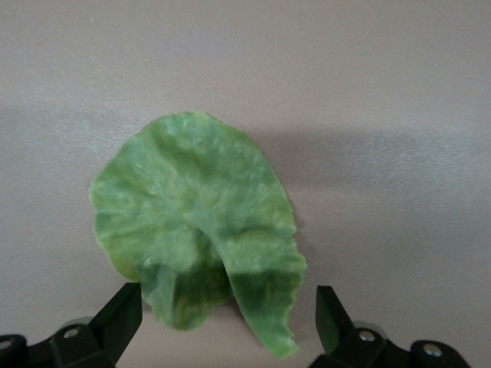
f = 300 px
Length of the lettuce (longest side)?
14.6 cm

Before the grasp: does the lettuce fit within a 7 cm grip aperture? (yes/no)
no

